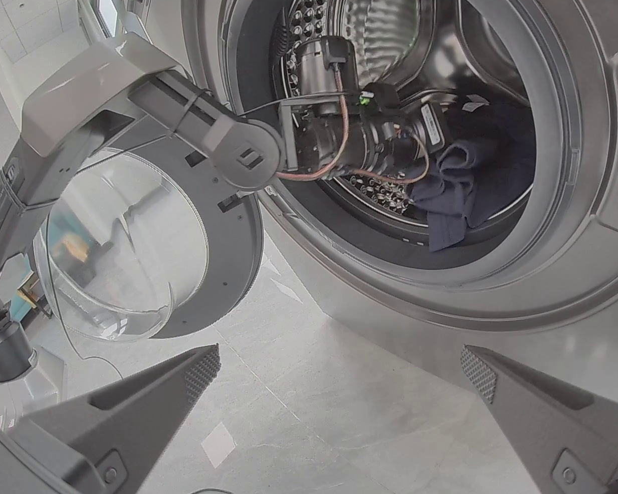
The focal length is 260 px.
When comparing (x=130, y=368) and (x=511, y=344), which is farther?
(x=130, y=368)

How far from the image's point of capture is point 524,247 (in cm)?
14.2

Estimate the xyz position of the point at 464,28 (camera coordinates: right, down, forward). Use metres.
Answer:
(0.210, -0.299, 0.243)

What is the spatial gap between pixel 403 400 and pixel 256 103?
555 millimetres

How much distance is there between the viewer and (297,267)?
0.533 m

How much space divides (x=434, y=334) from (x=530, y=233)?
0.232 metres

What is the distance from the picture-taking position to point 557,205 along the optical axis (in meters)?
0.107

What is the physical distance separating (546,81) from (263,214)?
41.0 centimetres

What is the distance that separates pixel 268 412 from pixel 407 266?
0.500 meters

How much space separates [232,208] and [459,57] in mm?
401

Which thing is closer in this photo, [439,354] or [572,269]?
[572,269]

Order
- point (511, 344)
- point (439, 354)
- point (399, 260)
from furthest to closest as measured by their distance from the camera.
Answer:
point (439, 354), point (399, 260), point (511, 344)

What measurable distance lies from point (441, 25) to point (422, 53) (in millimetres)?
55

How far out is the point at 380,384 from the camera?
0.498 meters

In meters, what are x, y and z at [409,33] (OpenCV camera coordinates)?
(0.151, -0.330, 0.303)

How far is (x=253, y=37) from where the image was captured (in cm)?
19.2

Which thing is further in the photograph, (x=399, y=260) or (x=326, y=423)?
(x=326, y=423)

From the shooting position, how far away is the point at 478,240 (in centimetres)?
22.8

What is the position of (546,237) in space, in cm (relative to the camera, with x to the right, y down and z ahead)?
(14.9, -0.2, 12.5)

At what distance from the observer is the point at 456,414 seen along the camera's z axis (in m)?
0.382

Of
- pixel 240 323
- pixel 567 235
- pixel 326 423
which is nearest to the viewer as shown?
pixel 567 235

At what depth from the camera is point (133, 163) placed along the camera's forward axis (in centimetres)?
30.7

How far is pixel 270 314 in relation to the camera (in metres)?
0.804
